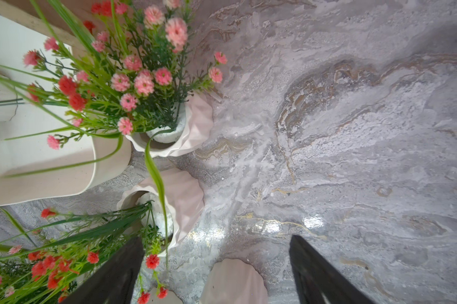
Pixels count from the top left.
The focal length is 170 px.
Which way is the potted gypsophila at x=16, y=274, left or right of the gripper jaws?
left
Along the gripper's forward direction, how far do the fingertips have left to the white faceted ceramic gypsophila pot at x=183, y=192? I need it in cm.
approximately 10.8 cm
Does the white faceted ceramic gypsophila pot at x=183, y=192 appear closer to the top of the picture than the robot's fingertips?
yes
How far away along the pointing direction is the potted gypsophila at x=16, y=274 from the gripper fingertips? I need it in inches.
approximately 1.7 in
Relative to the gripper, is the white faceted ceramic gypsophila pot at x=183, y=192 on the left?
yes
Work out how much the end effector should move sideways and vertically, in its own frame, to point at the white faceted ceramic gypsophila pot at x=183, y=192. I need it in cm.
left 3.9 cm, down 5.5 cm
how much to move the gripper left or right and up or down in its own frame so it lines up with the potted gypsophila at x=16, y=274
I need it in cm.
left 21.2 cm, down 10.6 cm
